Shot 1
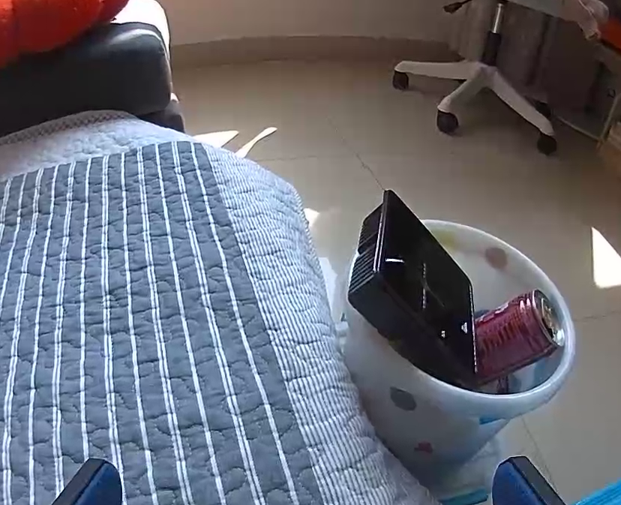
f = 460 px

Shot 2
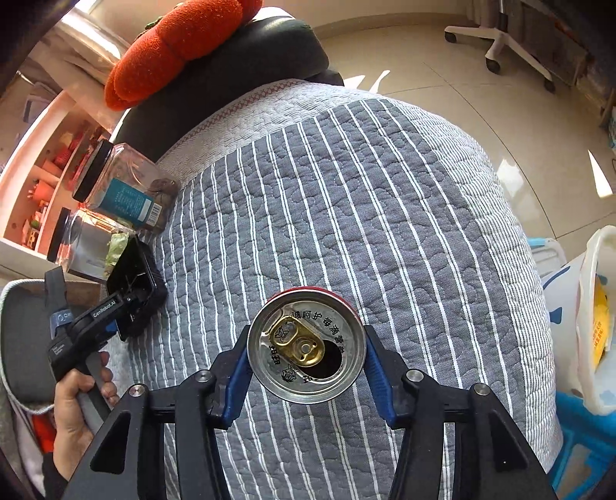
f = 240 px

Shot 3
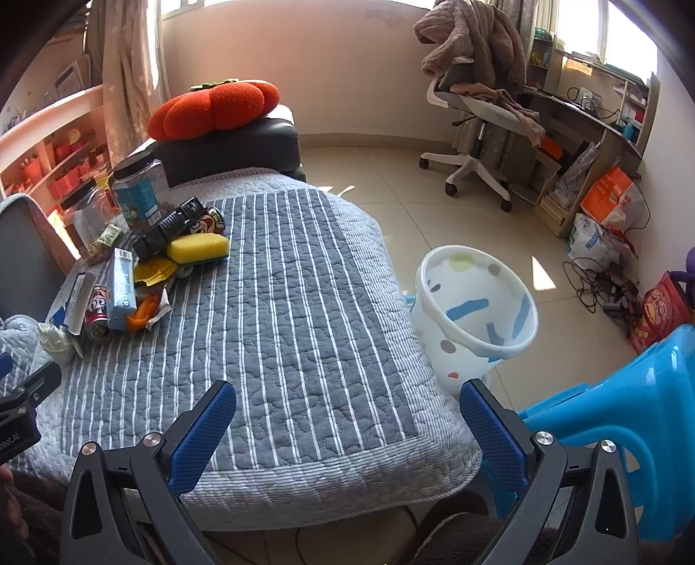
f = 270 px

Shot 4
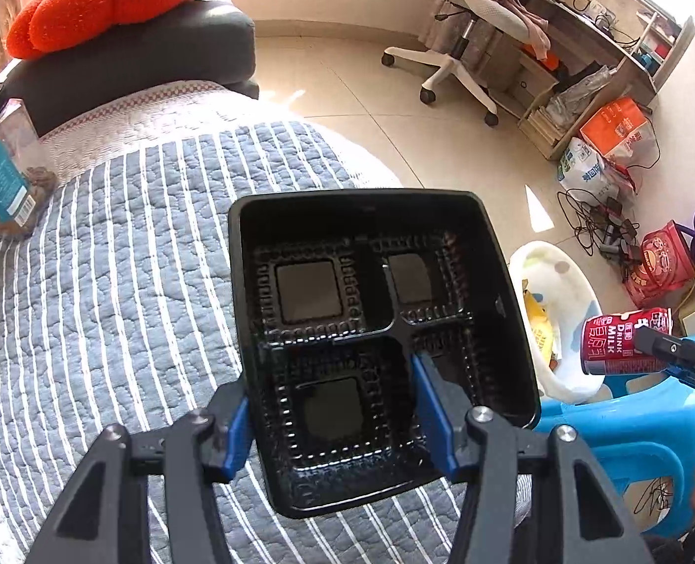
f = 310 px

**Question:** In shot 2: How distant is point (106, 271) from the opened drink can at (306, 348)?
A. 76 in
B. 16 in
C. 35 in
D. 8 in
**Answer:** B.

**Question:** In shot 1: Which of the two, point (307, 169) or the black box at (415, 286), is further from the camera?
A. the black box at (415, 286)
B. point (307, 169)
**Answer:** B.

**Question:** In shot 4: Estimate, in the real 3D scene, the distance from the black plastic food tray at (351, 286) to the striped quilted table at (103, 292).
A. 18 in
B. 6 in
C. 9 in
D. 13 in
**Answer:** C.

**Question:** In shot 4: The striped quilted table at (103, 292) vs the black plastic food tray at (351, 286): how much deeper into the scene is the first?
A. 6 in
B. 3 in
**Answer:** B.

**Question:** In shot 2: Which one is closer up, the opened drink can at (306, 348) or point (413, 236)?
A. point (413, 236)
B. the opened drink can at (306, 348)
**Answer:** B.

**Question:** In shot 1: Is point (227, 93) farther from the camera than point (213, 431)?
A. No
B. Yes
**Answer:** B.

